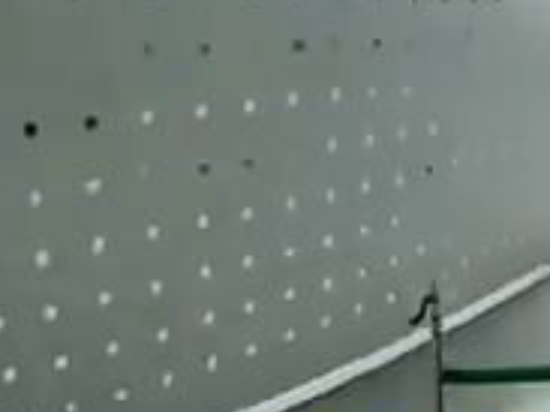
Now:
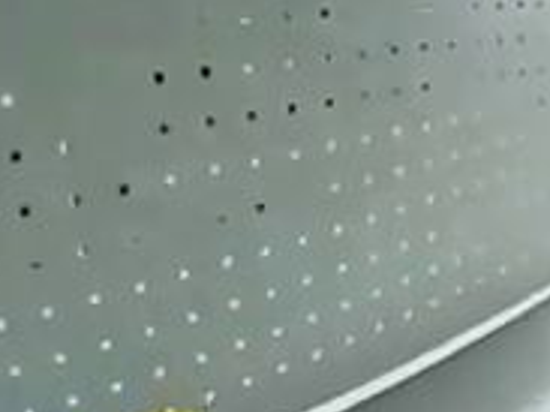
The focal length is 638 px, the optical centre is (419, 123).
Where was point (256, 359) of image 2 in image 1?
[224, 336]
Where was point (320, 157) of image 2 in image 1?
[321, 107]
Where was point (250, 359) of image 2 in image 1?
[218, 336]
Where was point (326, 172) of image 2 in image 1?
[325, 126]
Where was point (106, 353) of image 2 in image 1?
[50, 322]
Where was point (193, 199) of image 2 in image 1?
[172, 143]
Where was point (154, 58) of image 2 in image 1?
out of view
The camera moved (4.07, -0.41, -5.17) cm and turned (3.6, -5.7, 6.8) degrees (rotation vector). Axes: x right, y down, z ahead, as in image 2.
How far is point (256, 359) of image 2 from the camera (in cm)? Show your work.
In image 1: (224, 336)
Lens distortion: too large to triangulate
Depth ≈ 34.6 cm
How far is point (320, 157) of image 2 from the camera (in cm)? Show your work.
In image 1: (321, 107)
Lens distortion: small
Corrected for the turn = (321, 107) rotated by (-3.6, 5.7, -6.8) degrees = (386, 155)
Parallax in x = 386 - 320 = 66 px
Pixels from centre = 386 - 419 = -33 px
Depth = (focal length × move right - pixels from centre × move ahead) / parallax = (638 × 4.07 - (-33) × (-5.17)) / 66 = (2596.66 - 170.61) / 66 = 2426.05 / 66 = 36.8 cm
